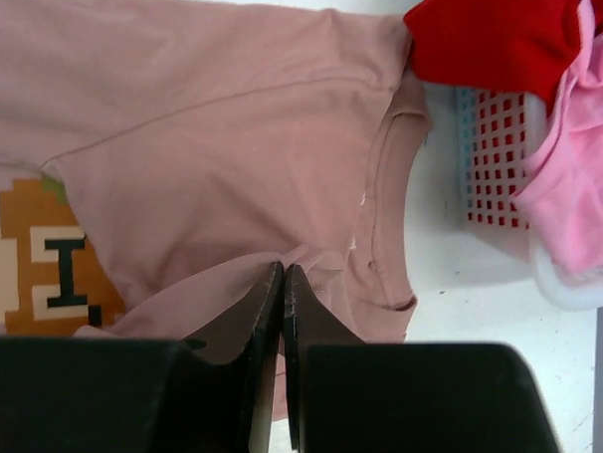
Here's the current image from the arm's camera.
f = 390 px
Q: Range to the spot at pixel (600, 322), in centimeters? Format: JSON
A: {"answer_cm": 39.6}
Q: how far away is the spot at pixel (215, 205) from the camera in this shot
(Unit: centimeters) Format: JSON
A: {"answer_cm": 25.3}
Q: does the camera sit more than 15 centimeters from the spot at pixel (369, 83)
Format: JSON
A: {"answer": true}
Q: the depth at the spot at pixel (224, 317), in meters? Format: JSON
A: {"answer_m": 0.094}
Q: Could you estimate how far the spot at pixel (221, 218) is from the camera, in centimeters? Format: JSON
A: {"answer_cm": 25.4}
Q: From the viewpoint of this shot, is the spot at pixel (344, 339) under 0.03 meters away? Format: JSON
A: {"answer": false}
